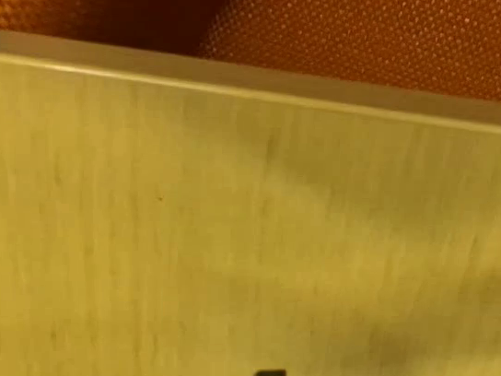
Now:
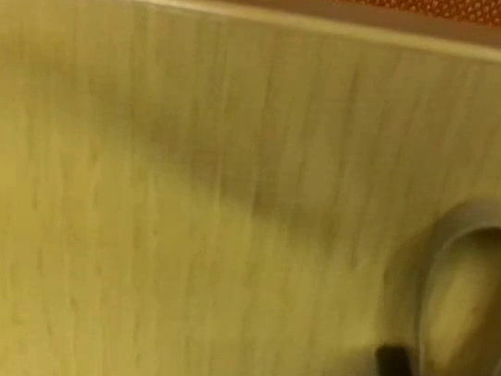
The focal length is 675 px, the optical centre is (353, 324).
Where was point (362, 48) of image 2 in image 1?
out of view
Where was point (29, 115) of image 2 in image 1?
[334, 192]
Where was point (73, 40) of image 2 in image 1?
[373, 147]
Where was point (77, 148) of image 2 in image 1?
[361, 213]
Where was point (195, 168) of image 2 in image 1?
[437, 224]
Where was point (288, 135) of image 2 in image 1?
out of view
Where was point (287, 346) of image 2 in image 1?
[480, 343]
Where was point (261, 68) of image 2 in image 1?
[491, 162]
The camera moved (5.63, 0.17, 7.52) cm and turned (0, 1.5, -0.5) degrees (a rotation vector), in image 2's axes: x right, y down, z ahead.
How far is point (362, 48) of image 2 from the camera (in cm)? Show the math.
In image 1: out of view, so can't triangulate
Depth by eye ≈ 13.4 cm
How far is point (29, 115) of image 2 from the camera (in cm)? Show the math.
In image 1: (334, 192)
Lens distortion: small
With the camera's turn undone = (334, 192) rotated by (0, -1.5, 0.5) degrees = (317, 192)
Disparity in x = 317 - 29 = 288 px
Pixels from centre = 317 - 353 = -36 px
Depth = (focal length * move right - pixels from centre * move ahead) / disparity = (675 * 5.63 - (-36) * 7.52) / 288 = (3800.25 - (-270.72)) / 288 = 4070.97 / 288 = 14.1 cm
